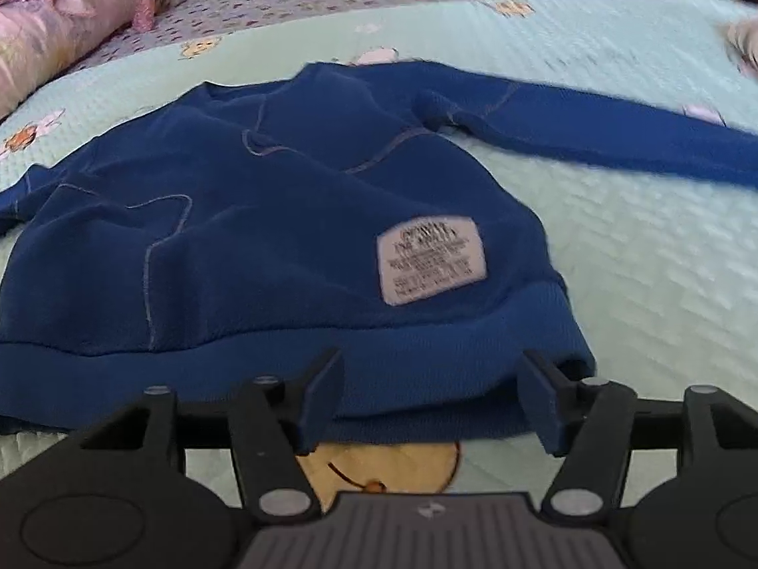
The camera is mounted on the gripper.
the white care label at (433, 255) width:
56mm.
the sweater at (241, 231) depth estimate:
299mm.
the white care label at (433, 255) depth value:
262mm.
